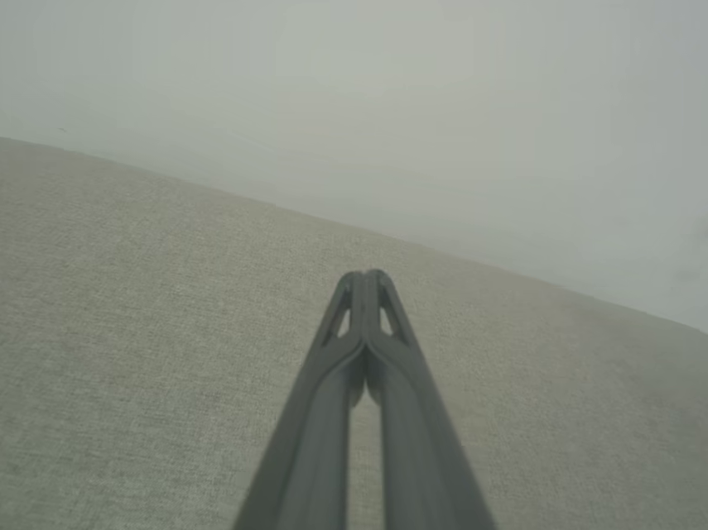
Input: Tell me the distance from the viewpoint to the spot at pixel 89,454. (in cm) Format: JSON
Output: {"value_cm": 18.7}
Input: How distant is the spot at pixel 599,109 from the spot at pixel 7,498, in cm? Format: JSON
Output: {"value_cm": 74.5}
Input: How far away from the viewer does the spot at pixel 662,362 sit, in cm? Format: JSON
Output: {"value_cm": 41.9}
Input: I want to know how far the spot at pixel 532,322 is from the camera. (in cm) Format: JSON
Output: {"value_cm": 39.9}
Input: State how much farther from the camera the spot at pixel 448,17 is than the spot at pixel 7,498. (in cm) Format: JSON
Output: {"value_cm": 35.8}
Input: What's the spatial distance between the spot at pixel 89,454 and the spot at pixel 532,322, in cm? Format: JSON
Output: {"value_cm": 36.7}
